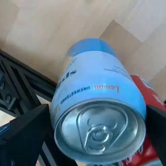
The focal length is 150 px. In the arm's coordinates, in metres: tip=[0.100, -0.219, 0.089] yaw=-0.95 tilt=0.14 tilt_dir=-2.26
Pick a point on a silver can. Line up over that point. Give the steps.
Silver can: at (97, 115)
Going straight down, the gripper lands at: (91, 110)
Offset right in the picture: about 0.000 m
Offset up in the picture: about 0.014 m, after correcting for the viewing angle (in raw pixels, the point is below the landing spot)
Picture right, in the arm's axes = (cos(yaw), sin(yaw)) = (cos(-0.95), sin(-0.95)) = (0.582, -0.813)
Picture up, in the arm's axes = (-sin(yaw), cos(yaw)) = (0.813, 0.582)
Move = offset right * picture right + offset up * picture up = 0.000 * (0.582, -0.813) + 0.014 * (0.813, 0.582) = (0.011, 0.008) m
New position = tip + move = (0.100, -0.219) + (0.011, 0.008) = (0.111, -0.211) m
Distance to move = sqrt(0.011^2 + 0.008^2) = 0.014 m
Lined up to begin with (within 0.02 m)? 0.014 < 0.02, so yes
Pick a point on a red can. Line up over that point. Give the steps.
Red can: at (149, 98)
Going straight down, the gripper lands at: (91, 110)
Offset right in the picture: about 0.060 m
Offset up in the picture: about -0.010 m, after correcting for the viewing angle (in raw pixels, the point is above the landing spot)
Picture right, in the arm's axes = (cos(yaw), sin(yaw)) = (cos(-0.95), sin(-0.95)) = (0.582, -0.813)
Picture up, in the arm's axes = (-sin(yaw), cos(yaw)) = (0.813, 0.582)
Move = offset right * picture right + offset up * picture up = 0.060 * (0.582, -0.813) + (-0.010) * (0.813, 0.582) = (0.027, -0.055) m
New position = tip + move = (0.100, -0.219) + (0.027, -0.055) = (0.127, -0.274) m
Distance to move = sqrt(0.027^2 + (-0.055)^2) = 0.061 m
Lined up to begin with (within 0.02 m)? 0.061 >= 0.02, so no
